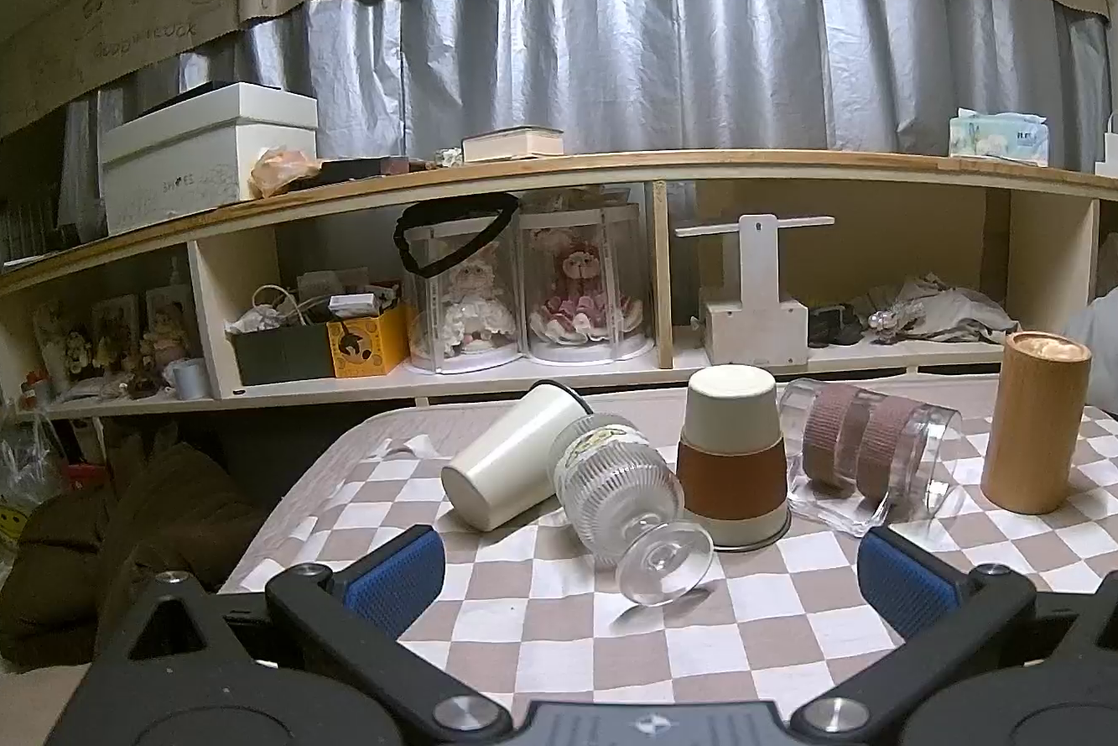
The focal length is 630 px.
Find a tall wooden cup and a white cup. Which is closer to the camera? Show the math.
Tall wooden cup: at (1046, 368), depth ≈ 36.5 cm
White cup: at (496, 478), depth ≈ 40.8 cm
Comparison: 36.5 < 40.8
Closer: tall wooden cup
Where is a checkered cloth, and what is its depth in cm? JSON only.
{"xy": [524, 618], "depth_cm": 33.8}
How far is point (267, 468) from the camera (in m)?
0.883
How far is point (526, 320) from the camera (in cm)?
91.1
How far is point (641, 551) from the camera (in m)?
0.343
